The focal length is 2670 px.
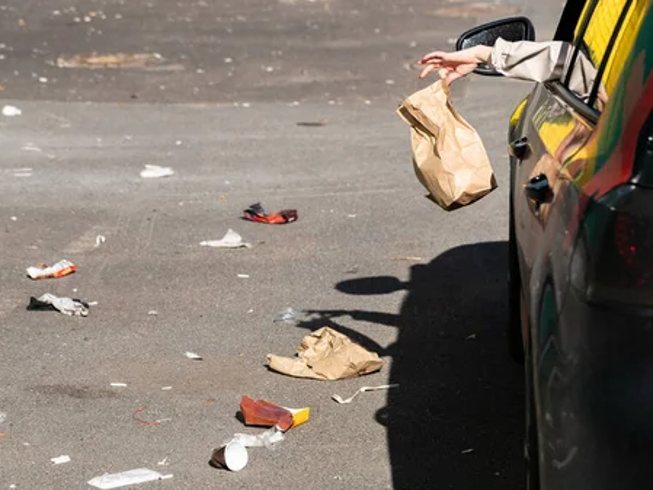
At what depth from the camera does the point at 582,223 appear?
5.81 metres

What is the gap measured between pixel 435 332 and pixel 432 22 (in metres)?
25.3

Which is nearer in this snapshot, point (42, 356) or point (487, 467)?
point (487, 467)

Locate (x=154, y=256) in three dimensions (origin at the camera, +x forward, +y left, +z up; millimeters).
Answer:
(16183, 1041, -71)

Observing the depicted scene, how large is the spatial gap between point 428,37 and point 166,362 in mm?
23502

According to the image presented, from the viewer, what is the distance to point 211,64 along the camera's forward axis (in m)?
31.4

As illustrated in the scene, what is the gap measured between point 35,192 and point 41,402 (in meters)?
8.36

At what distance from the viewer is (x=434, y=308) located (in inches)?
556

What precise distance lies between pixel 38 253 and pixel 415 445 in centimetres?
647

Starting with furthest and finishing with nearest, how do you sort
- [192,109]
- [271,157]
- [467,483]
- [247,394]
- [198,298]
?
[192,109] > [271,157] > [198,298] > [247,394] > [467,483]

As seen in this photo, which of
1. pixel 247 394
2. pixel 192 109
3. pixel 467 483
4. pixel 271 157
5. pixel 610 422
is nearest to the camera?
pixel 610 422

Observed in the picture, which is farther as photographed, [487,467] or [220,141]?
[220,141]

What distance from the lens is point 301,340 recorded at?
1276 cm

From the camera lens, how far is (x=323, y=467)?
32.1 ft

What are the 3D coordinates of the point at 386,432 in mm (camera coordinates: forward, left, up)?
(10501, -235, -738)

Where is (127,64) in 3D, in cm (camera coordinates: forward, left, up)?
(3113, 233, 210)

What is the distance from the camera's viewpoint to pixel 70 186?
1987 centimetres

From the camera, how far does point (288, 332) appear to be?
13.2 metres

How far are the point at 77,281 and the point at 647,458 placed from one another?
9.89m

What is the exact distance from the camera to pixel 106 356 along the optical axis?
12.5 metres

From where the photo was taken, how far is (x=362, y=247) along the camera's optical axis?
16.6 metres

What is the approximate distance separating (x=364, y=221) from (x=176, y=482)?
8.44m

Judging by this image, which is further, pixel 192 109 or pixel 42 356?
pixel 192 109
